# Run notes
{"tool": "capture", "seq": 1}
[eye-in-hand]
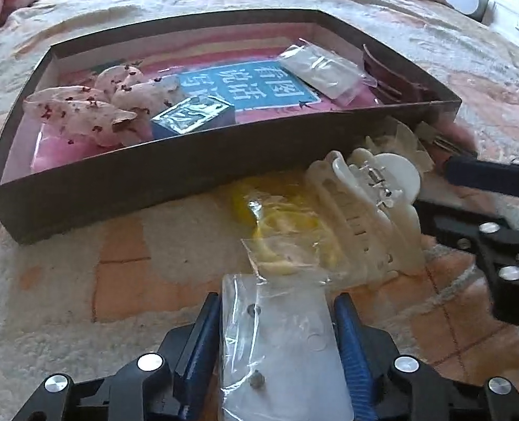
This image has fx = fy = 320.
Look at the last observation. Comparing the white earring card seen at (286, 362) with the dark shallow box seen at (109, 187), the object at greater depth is the dark shallow box.
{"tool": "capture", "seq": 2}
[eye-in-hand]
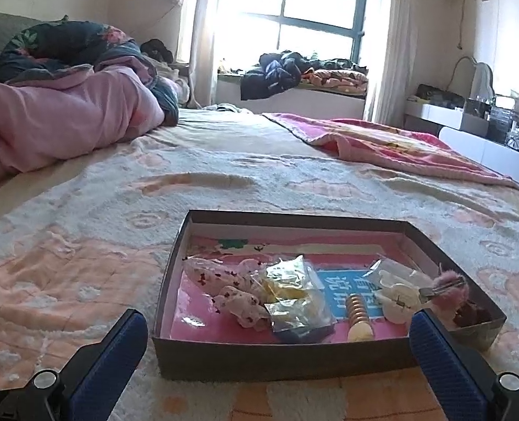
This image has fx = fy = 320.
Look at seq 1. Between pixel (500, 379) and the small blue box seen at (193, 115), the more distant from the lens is the small blue box seen at (193, 115).
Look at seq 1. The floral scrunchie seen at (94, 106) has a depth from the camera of 15 cm.
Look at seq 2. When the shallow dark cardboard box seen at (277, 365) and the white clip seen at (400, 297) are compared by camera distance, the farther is the white clip.
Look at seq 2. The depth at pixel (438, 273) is 34 cm.
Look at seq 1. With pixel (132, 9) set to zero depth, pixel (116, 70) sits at -20 cm.
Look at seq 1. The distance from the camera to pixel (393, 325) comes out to 12 cm.
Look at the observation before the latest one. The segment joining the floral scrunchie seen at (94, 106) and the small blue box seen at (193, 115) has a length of 6 cm.
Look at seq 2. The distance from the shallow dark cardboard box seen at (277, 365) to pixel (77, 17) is 267 cm.
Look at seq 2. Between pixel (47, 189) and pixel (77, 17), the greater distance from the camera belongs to pixel (77, 17).
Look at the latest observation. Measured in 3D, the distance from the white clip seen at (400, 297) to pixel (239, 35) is 334 cm.
